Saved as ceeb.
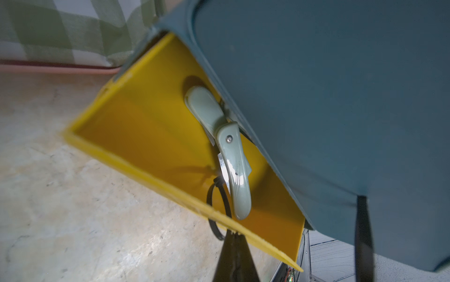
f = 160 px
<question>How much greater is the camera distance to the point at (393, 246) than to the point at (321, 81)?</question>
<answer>0.060 m</answer>
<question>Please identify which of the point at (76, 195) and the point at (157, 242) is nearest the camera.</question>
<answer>the point at (76, 195)</answer>
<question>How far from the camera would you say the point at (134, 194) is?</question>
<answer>0.169 m</answer>
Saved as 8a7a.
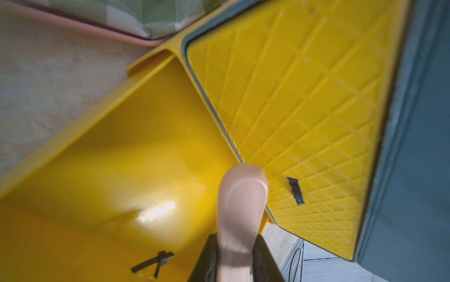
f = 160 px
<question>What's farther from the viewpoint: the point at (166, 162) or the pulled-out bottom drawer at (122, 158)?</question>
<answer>the point at (166, 162)</answer>
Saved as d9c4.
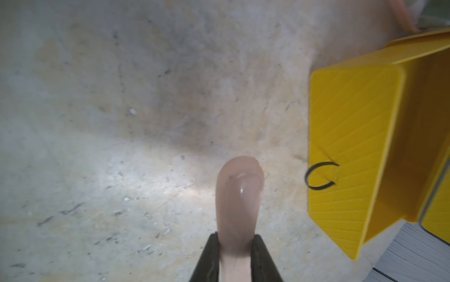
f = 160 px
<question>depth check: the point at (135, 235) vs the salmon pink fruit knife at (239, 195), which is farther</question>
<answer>the point at (135, 235)</answer>
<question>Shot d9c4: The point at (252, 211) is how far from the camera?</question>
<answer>0.083 m</answer>
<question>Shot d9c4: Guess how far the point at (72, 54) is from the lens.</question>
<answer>0.085 m</answer>
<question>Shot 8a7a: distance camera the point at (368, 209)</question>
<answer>0.076 m</answer>
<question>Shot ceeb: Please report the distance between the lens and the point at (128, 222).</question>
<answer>0.166 m</answer>
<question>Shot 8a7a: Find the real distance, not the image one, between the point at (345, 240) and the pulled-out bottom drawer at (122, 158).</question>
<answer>0.177 m</answer>
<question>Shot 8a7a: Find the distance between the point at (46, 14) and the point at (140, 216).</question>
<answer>0.134 m</answer>
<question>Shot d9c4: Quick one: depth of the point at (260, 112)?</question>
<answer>0.142 m</answer>
